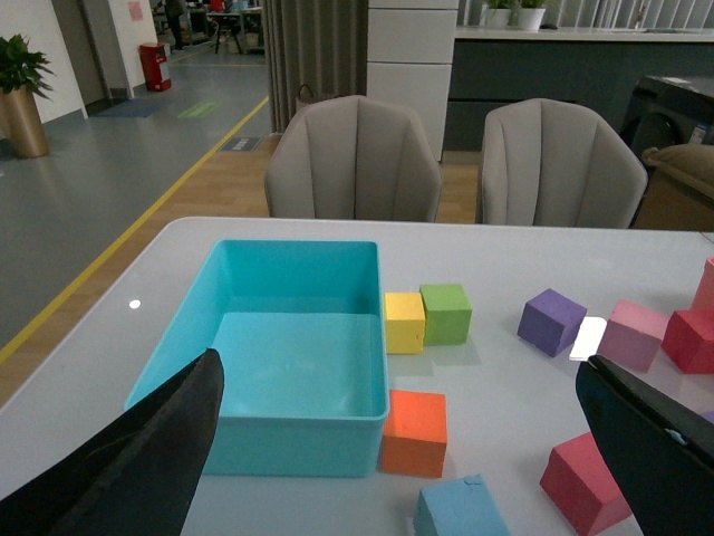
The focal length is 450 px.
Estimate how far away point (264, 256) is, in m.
0.661
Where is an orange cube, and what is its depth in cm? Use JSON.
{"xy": [415, 429], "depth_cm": 42.9}
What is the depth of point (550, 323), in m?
0.581
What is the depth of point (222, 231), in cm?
92.0
